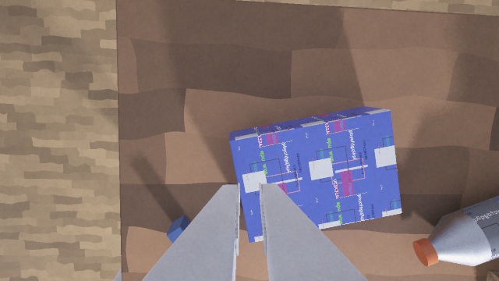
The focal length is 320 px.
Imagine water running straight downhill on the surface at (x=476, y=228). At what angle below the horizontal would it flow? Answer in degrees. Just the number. 46
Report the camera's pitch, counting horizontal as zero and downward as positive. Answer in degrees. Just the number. 80
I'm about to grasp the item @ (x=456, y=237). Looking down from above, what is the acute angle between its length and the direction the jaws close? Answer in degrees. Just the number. 19
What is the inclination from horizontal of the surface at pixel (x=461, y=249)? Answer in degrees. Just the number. 32
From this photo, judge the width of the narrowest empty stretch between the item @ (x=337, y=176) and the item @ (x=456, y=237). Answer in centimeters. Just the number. 7
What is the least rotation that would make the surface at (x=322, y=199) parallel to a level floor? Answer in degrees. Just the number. 0
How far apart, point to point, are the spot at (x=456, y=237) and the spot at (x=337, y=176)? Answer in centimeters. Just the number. 17
